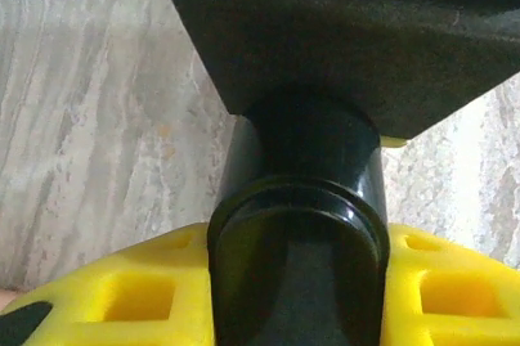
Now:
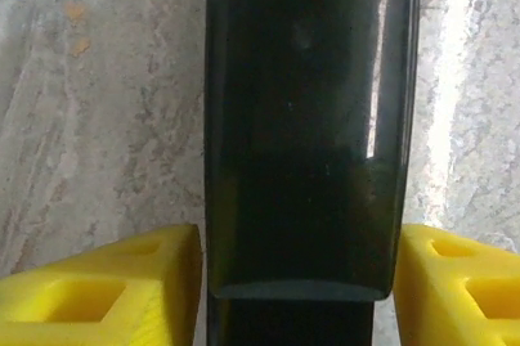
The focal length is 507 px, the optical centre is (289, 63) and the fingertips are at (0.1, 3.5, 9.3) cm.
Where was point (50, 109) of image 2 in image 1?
[152, 194]
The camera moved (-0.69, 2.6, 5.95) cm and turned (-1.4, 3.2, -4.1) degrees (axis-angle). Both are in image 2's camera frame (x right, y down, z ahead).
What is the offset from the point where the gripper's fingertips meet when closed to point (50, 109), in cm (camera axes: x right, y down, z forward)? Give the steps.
In image 1: (152, 194)
Lens distortion: small
Without the rotation = (152, 194) rotated by (1.4, -3.2, 4.1) degrees = (113, 172)
Shift in x = 113 - 50 = 63 px
Pixels from centre = 113 - 289 = -176 px
Depth = (focal length · move right - pixels from centre · move ahead) / shift = (507 · (-0.69) - (-176) · 5.95) / 63 = (-349.83 - (-1047.2)) / 63 = 697.37 / 63 = 11.1 cm
Right of the camera = (x - centre x) · depth / focal length = (50 - 289) · 11.1 / 507 = -5.2 cm
Down from the camera = (y - centre y) · depth / focal length = (109 - 63) · 11.1 / 507 = 1.0 cm
From the fingertips = (right, down, depth) - fingertips = (-5.2, 1.0, 11.1) - (0.1, 3.5, 9.3) = (-5.3, -2.5, 1.8) cm
If I closed now, would that point be between the fingertips? no
